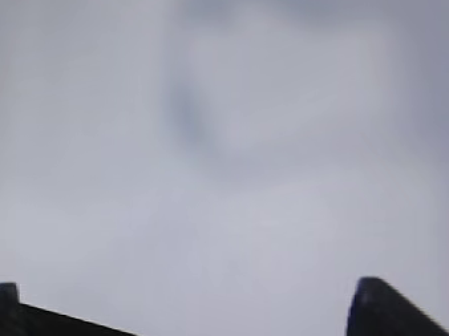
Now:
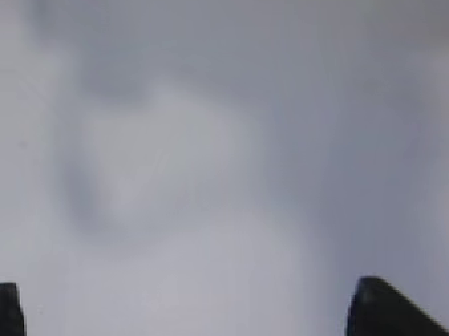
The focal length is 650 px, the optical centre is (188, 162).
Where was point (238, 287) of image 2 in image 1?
[344, 84]
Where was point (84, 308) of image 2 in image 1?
[207, 107]
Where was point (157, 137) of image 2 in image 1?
out of view
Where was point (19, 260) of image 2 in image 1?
[152, 67]
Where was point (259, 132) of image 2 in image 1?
out of view
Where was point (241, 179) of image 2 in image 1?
out of view
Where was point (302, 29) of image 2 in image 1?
out of view
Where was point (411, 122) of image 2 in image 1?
out of view
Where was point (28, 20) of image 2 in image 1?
out of view
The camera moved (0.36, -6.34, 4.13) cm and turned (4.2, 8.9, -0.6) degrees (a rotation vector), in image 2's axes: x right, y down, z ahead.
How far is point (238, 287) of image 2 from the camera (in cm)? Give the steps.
Same point in image 1: (344, 84)
Lens distortion: small
Corrected for the turn = (344, 84) rotated by (-4.2, -8.9, 0.6) degrees = (240, 134)
Disparity in y = 134 - 287 = -153 px
Pixels from centre = 134 - 162 = -28 px
Depth = (focal length * move down - pixels from centre * move ahead) / disparity = (650 * (-6.34) - (-28) * 4.13) / (-153) = (-4121 - (-115.64)) / (-153) = -4005.36 / (-153) = 26.2 cm
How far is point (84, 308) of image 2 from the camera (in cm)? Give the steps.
Same point in image 1: (207, 107)
Lens distortion: small
Corrected for the turn = (207, 107) rotated by (-4.2, -8.9, 0.6) degrees = (106, 154)
Disparity in y = 154 - 308 = -154 px
Pixels from centre = 154 - 162 = -8 px
Depth = (focal length * move down - pixels from centre * move ahead) / disparity = (650 * (-6.34) - (-8) * 4.13) / (-154) = (-4121 - (-33.04)) / (-154) = -4087.96 / (-154) = 26.5 cm
